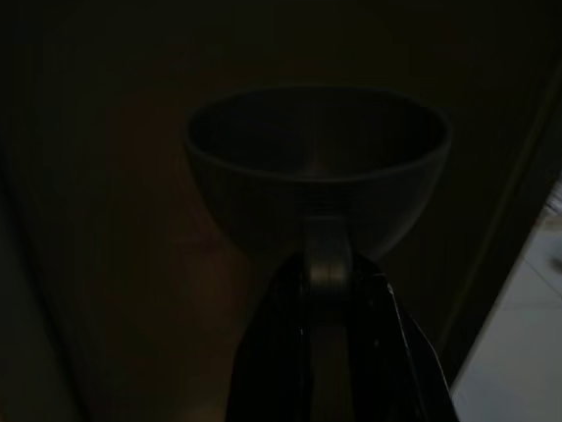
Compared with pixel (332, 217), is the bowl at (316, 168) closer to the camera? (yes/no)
no
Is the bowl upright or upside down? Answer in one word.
Upright
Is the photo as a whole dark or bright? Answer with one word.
Dark
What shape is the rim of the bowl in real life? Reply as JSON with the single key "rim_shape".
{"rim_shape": "round"}
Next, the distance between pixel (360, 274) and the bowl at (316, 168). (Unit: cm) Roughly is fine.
about 11 cm
